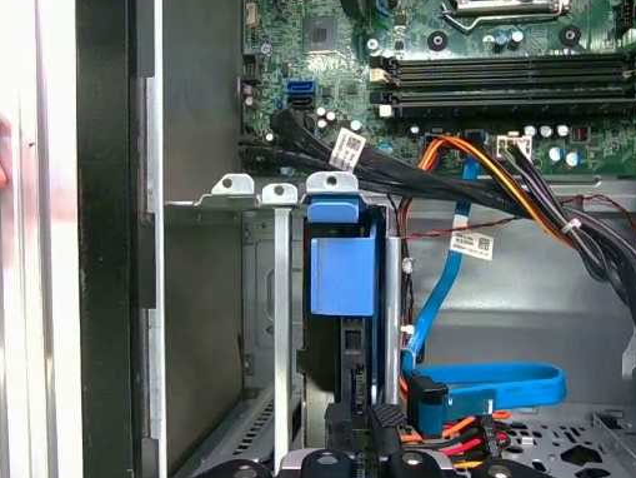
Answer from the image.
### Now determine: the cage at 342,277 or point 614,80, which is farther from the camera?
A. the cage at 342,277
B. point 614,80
B

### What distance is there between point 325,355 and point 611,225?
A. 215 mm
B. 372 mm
A

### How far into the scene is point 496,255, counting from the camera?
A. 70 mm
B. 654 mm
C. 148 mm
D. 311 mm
D

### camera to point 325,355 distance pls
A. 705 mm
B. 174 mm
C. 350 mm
B

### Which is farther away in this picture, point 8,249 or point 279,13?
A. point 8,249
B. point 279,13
A

